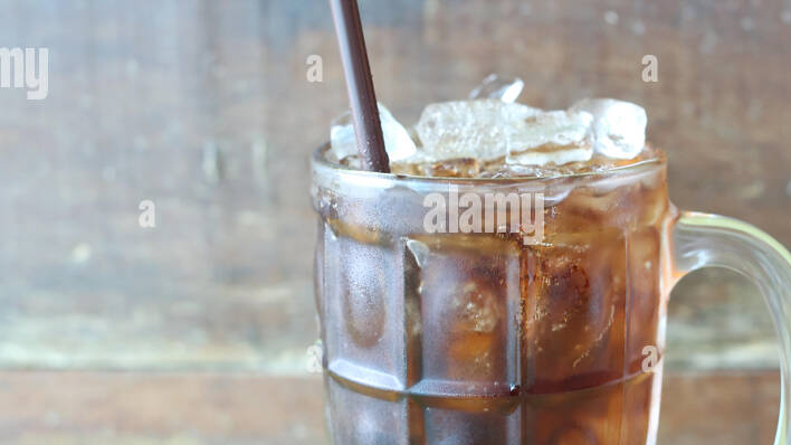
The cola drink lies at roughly 19.7 inches from the camera.
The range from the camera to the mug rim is 19.2 inches.
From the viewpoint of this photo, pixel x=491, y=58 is 25.8 inches away.
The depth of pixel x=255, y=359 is 26.9 inches.
